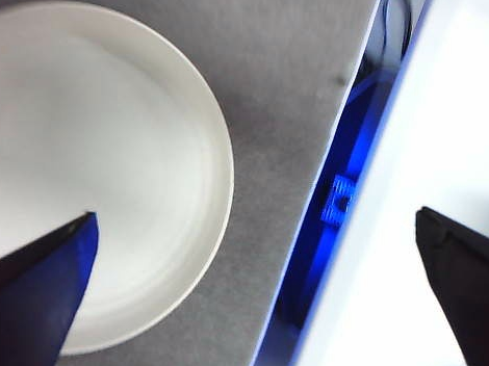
fingertip approach offset of the plate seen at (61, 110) (centimeters):
17.2
sideways offset of the plate from fingertips (centimeters; use signs: + is left):
+12.2
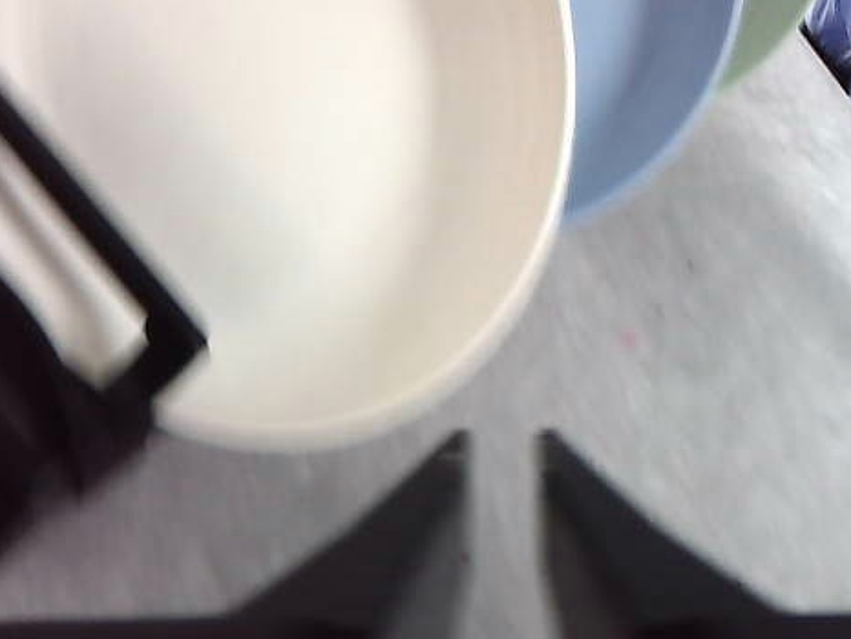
fingertip approach offset of the plate seen at (296, 59) (centimeters):
14.3
sideways offset of the plate seen at (296, 59) from fingertips (centimeters; positive means left):
+6.1
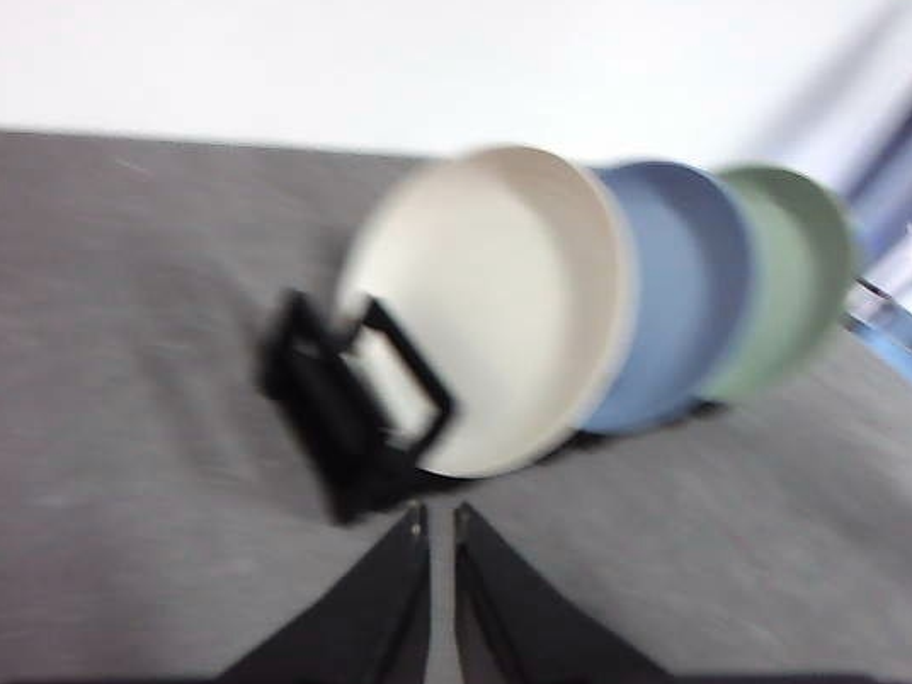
fingertip approach offset of the blue plate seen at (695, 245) (centimeters):
41.5
sideways offset of the blue plate from fingertips (centimeters; count left as positive):
-17.0
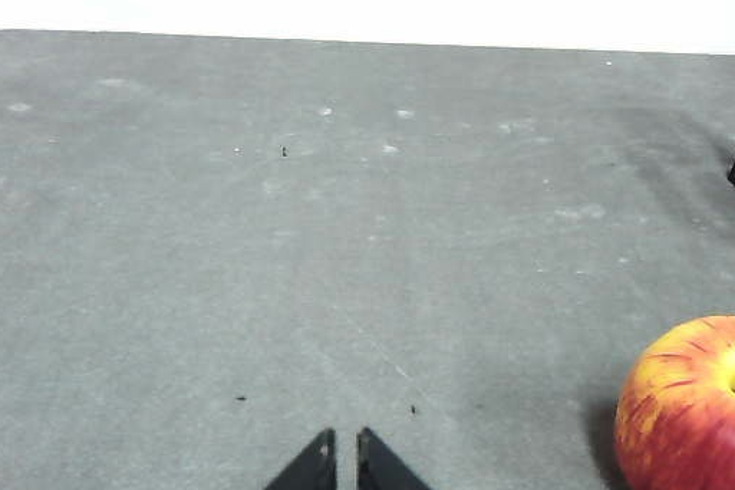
fingertip approach offset of the apple (centimeters):
6.9
sideways offset of the apple from fingertips (centimeters; count left as positive):
-10.7
